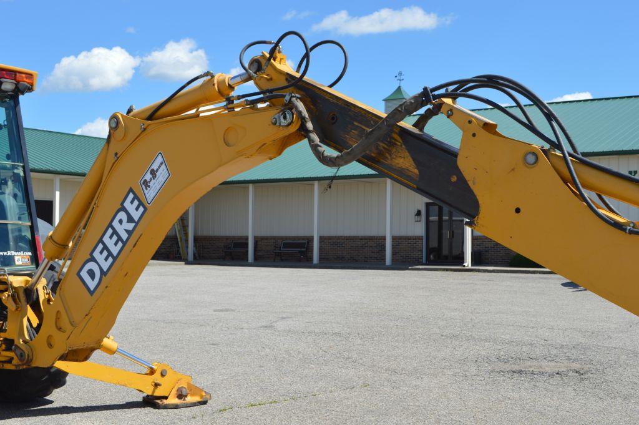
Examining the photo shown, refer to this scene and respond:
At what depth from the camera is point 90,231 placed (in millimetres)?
4746

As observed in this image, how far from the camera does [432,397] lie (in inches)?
237

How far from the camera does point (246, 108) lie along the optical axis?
4.18m

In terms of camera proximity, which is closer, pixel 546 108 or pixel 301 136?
pixel 546 108

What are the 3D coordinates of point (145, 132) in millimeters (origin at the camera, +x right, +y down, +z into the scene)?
(-1190, -547, 4637)

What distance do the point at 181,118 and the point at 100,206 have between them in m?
0.89

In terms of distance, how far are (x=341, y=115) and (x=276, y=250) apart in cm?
2567

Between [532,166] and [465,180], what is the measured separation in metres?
0.37

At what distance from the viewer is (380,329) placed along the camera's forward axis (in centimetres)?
998

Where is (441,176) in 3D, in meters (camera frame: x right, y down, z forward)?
(0.63, -0.19, 3.47)

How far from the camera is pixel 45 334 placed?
4980 mm

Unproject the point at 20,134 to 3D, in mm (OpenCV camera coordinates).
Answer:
(-2664, -695, 6027)

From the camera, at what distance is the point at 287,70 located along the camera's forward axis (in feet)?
13.8

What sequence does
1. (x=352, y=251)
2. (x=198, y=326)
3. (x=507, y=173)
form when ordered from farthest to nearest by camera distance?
1. (x=352, y=251)
2. (x=198, y=326)
3. (x=507, y=173)

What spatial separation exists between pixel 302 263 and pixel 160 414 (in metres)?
21.4

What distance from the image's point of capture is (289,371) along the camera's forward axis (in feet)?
23.2

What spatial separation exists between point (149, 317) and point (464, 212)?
873 centimetres

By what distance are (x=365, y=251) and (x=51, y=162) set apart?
13.4 meters

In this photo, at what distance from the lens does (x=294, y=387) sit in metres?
6.36

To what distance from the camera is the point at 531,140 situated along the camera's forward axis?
2297 cm

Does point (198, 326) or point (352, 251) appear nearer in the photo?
point (198, 326)

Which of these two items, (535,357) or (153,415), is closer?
(153,415)

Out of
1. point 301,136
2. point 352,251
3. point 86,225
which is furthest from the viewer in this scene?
point 352,251
